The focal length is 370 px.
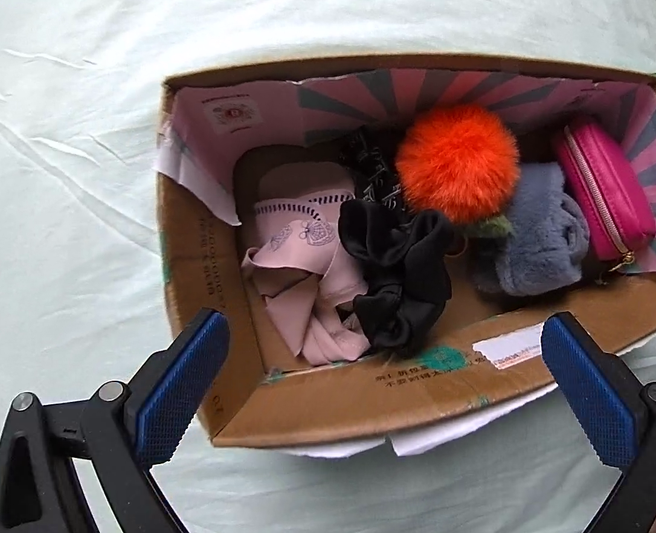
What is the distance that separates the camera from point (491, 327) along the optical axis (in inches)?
8.34

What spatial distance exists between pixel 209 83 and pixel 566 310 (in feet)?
0.785

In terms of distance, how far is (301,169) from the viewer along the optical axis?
216 millimetres

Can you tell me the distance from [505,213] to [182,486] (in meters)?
0.299

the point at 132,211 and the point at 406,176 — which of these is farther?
the point at 132,211

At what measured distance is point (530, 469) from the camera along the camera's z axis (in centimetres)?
23.9

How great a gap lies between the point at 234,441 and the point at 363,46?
249mm

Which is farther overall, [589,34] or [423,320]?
[589,34]

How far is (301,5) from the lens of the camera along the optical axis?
22.2 centimetres

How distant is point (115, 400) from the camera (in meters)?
0.074

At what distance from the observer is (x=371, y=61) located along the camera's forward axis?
5.66 inches

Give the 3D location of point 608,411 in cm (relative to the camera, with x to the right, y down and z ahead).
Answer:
(6.2, 3.7, 6.3)

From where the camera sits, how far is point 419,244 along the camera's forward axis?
0.559 feet

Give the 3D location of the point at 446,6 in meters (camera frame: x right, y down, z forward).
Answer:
(0.085, -0.199, 0.223)

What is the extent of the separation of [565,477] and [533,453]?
0.189ft

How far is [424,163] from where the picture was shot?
17.1 cm

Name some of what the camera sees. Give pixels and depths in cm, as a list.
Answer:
- orange pompom (456,163): 16.4 cm
- magenta zip pouch (607,194): 16.9 cm
- pink cloth (302,261): 18.6 cm
- grey fleece roll (537,229): 17.8 cm
- black scrunchie (398,272): 18.2 cm
- open cardboard box (537,375): 15.0 cm

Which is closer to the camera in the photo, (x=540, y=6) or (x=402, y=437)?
(x=402, y=437)
